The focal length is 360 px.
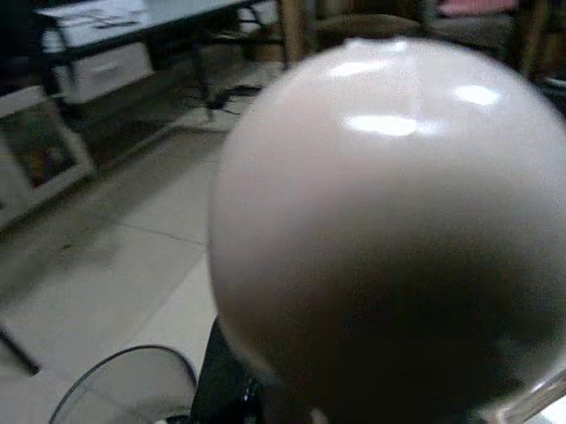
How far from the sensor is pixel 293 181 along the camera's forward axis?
2.68 inches

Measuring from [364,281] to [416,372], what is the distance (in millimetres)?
22

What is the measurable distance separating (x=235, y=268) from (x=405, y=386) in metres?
0.043

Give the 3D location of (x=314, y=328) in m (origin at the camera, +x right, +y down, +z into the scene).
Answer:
(0.006, 0.022, 0.070)

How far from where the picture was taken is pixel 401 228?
0.200ft

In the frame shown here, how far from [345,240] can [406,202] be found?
0.012 m

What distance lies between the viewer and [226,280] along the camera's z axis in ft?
0.288

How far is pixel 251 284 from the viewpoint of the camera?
0.082 metres

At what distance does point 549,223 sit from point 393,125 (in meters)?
0.033

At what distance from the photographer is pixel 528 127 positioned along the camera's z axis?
6.8 centimetres

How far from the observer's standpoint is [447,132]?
6.5 centimetres

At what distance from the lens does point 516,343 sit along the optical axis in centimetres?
6.7

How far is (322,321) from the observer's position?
2.70 inches

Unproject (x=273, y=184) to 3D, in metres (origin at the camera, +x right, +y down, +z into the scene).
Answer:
(-0.002, -0.006, 0.071)

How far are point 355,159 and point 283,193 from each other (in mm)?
15

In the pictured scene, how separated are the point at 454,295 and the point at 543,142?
0.035 metres

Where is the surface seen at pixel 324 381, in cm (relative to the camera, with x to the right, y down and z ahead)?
(0.8, 3.5, 7.4)

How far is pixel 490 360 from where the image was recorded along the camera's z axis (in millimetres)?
68
